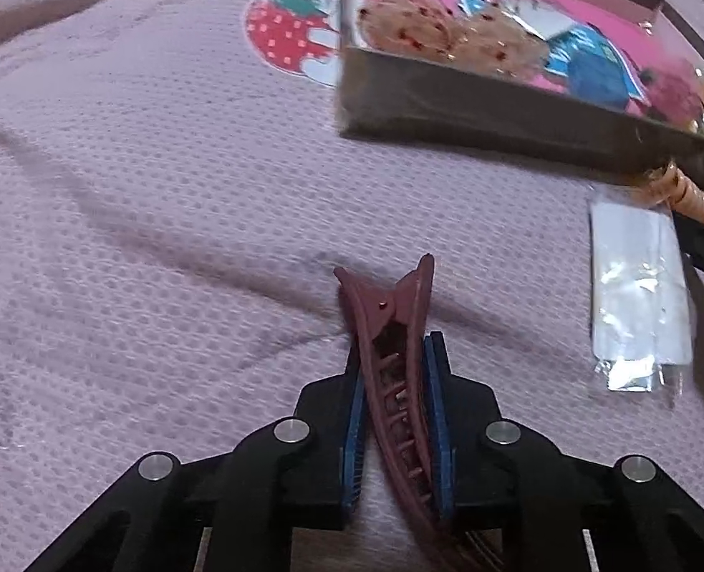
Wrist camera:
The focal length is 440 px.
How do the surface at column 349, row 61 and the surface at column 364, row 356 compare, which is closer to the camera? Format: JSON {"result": "surface at column 364, row 356"}
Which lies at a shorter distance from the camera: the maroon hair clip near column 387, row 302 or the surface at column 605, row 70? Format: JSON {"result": "maroon hair clip near column 387, row 302"}
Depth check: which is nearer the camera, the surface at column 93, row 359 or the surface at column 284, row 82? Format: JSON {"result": "surface at column 93, row 359"}
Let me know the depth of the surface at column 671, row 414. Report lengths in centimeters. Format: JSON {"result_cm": 12.8}
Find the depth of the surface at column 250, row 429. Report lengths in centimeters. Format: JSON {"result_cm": 11.4}
